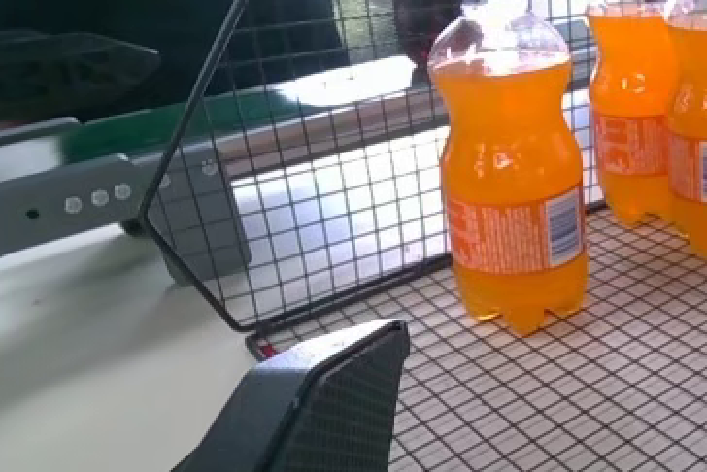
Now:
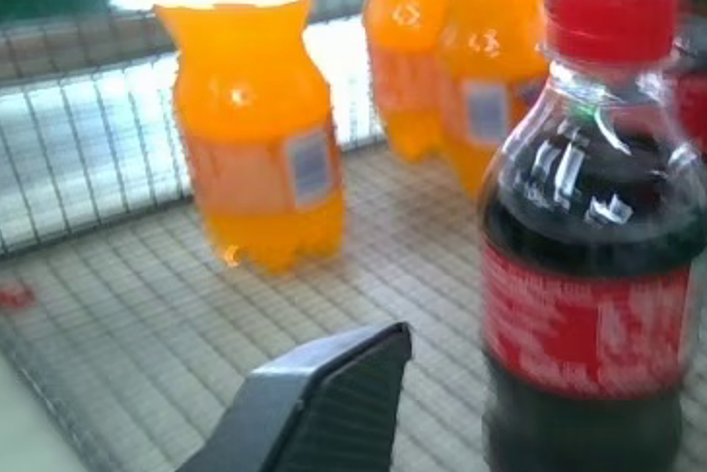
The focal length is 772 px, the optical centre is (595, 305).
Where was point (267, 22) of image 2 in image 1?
[531, 90]
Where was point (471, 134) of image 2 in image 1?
[704, 193]
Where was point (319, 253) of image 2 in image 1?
[563, 312]
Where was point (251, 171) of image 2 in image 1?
[513, 232]
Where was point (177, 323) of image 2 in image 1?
[441, 379]
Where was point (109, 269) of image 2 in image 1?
hidden
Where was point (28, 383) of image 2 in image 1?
hidden
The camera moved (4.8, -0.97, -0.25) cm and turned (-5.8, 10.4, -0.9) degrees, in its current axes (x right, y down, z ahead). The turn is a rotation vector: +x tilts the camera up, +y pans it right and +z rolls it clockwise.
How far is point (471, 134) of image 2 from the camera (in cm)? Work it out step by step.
In image 1: (704, 193)
Lens distortion: small
Without the rotation = (704, 193) rotated by (5.8, -10.4, 0.9) degrees = (566, 114)
Shift in x = 566 - 471 = 95 px
Pixels from centre = 566 - 595 = -29 px
Depth = (focal length · move right - pixels from centre · move ahead) / shift = (772 · 4.8 - (-29) · (-0.25)) / 95 = (3705.6 - 7.25) / 95 = 3698.35 / 95 = 38.9 cm
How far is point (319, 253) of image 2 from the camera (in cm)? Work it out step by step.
In image 1: (563, 312)
Lens distortion: small
Without the rotation = (563, 312) rotated by (5.8, -10.4, 0.9) degrees = (420, 231)
Shift in x = 420 - 319 = 101 px
Pixels from centre = 420 - 595 = -175 px
Depth = (focal length · move right - pixels from centre · move ahead) / shift = (772 · 4.8 - (-175) · (-0.25)) / 101 = (3705.6 - 43.75) / 101 = 3661.85 / 101 = 36.3 cm
